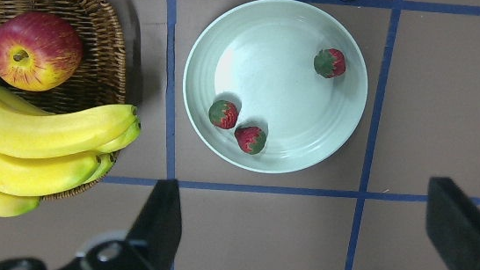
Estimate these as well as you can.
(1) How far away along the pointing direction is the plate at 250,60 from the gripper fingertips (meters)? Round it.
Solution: About 0.30 meters
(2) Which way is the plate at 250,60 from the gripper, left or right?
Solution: Left
